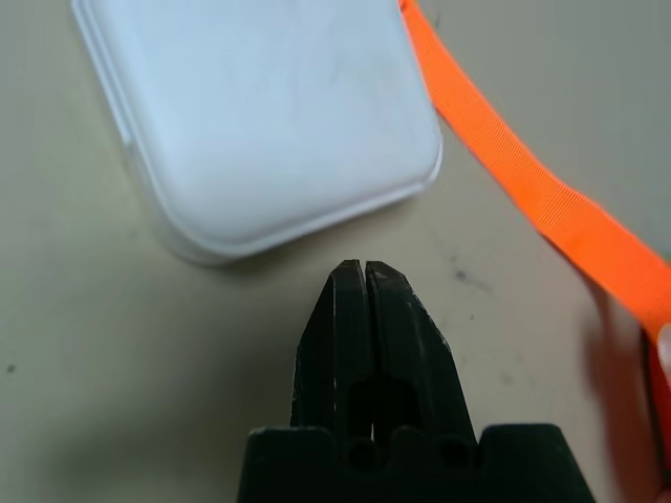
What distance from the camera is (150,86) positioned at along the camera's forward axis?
0.316ft

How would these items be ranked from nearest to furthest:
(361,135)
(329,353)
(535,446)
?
1. (535,446)
2. (329,353)
3. (361,135)

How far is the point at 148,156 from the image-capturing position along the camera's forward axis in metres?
0.098

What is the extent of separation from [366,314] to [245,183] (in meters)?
0.044

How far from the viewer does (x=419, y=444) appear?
62 millimetres

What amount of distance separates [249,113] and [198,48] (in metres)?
0.020

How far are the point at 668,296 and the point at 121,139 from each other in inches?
9.11

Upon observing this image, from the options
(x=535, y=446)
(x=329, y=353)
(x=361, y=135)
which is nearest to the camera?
(x=535, y=446)

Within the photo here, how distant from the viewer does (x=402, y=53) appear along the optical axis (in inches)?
5.06

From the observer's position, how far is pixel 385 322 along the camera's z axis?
0.092 metres

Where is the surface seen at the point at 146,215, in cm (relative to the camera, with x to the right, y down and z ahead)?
(-4.8, -0.9, 10.8)

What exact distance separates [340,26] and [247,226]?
2.57 inches

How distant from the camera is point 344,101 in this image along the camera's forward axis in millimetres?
116

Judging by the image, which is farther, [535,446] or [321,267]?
[321,267]

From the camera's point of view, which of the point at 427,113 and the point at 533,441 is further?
the point at 427,113

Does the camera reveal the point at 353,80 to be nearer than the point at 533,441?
No

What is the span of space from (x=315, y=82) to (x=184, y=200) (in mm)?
48

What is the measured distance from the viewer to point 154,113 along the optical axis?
9.7cm

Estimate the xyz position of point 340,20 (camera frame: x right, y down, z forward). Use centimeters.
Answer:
(0.3, -6.7, 11.9)

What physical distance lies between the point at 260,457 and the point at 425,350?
4.1 centimetres

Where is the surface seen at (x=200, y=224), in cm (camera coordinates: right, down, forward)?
(-3.1, -0.6, 9.9)

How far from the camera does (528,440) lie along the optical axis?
6.3cm

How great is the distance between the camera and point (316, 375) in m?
0.082
